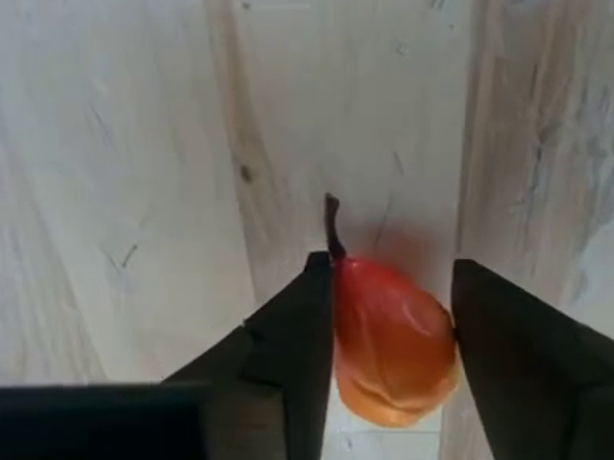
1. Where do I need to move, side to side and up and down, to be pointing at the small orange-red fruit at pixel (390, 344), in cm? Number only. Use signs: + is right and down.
(-0.1, +0.7)
